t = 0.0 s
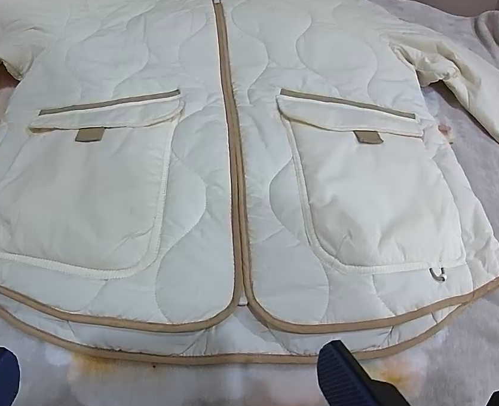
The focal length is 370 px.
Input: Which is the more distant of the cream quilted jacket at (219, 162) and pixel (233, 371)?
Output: the cream quilted jacket at (219, 162)
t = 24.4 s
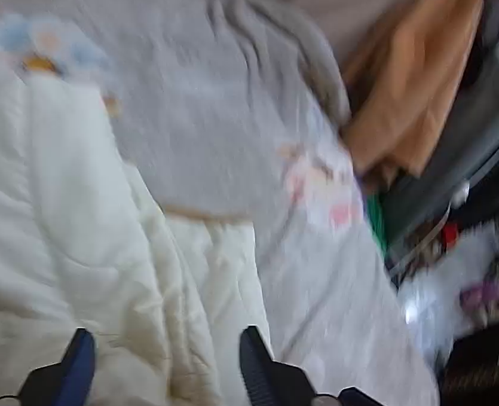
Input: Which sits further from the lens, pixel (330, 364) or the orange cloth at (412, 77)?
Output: the orange cloth at (412, 77)
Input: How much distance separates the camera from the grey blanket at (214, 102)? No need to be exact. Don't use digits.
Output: fifty-four centimetres
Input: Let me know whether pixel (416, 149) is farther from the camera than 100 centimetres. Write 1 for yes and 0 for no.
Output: 0
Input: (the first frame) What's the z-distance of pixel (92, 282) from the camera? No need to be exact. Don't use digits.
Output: twenty-three centimetres
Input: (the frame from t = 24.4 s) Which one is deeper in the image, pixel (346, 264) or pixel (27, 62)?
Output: pixel (346, 264)
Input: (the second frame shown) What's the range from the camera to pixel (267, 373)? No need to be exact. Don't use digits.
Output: nine centimetres
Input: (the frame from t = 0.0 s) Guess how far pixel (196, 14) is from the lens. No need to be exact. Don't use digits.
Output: fifty centimetres
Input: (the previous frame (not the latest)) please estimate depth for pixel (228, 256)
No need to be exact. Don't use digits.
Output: twenty-six centimetres
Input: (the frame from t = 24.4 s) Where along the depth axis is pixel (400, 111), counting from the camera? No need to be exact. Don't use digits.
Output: seventy-one centimetres
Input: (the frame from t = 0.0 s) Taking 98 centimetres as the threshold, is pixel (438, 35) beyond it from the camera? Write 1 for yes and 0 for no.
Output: 0
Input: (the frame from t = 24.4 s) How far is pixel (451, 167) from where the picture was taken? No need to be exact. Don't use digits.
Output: seventy-nine centimetres
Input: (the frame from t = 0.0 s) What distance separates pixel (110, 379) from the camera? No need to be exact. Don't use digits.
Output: twenty-one centimetres
